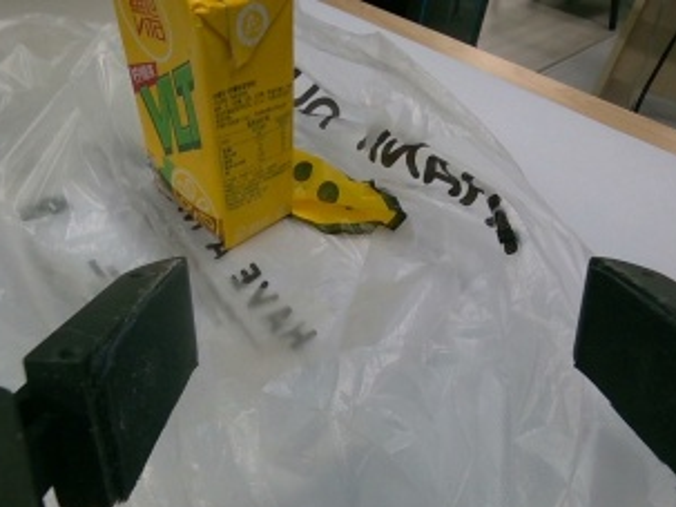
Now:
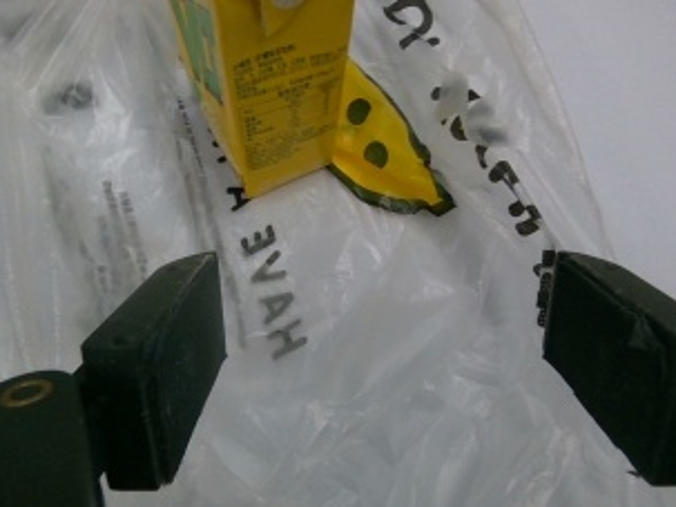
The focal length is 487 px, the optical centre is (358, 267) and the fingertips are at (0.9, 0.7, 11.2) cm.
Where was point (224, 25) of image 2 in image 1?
[206, 60]
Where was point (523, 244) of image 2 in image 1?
[470, 210]
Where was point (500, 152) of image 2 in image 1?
[427, 152]
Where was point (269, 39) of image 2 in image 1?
[238, 73]
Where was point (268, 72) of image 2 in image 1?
[238, 104]
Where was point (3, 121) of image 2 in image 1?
out of view
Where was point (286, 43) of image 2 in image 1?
[249, 79]
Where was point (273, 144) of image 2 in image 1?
[246, 179]
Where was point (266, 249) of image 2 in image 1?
[255, 280]
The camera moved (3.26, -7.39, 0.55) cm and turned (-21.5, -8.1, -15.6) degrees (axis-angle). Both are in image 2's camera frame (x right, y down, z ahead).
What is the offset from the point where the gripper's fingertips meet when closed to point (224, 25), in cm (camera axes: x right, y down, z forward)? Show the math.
Same point in image 1: (206, 60)
Lens distortion: small
Without the rotation = (206, 60) rotated by (21.5, 8.1, 15.6) degrees = (351, -236)
Parallax in y = -236 − 25 = -261 px
Pixels from centre = -236 − 267 = -503 px
Depth = (focal length × move down − pixels from centre × move ahead) / parallax = (487 × (-7.39) − (-503) × 0.55) / (-261) = (-3598.93 − (-276.65)) / (-261) = -3322.28 / (-261) = 12.7 cm
Right of the camera = (x − centre x) × depth / focal length = (224 − 358) × 12.7 / 487 = -3.5 cm
Down from the camera = (y − centre y) × depth / focal length = (25 − 267) × 12.7 / 487 = -6.3 cm
From the fingertips = (right, down, depth) − fingertips = (-3.5, -6.3, 12.7) − (0.9, 0.7, 11.2) = (-4.4, -7.0, 1.5) cm
Between the fingers? no
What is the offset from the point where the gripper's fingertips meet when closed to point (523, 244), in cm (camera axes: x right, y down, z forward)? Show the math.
Same point in image 1: (470, 210)
Lens distortion: small
Without the rotation = (470, 210) rotated by (21.5, 8.1, 15.6) degrees = (604, 51)
Parallax in y = 51 − 244 = -193 px
Pixels from centre = 51 − 267 = -216 px
Depth = (focal length × move down − pixels from centre × move ahead) / parallax = (487 × (-7.39) − (-216) × 0.55) / (-193) = (-3598.93 − (-118.8)) / (-193) = -3480.13 / (-193) = 18.0 cm
Right of the camera = (x − centre x) × depth / focal length = (523 − 358) × 18.0 / 487 = 6.1 cm
Down from the camera = (y − centre y) × depth / focal length = (244 − 267) × 18.0 / 487 = -0.9 cm
From the fingertips = (right, down, depth) − fingertips = (6.1, -0.9, 18.0) − (0.9, 0.7, 11.2) = (5.2, -1.6, 6.8) cm
Between the fingers? no
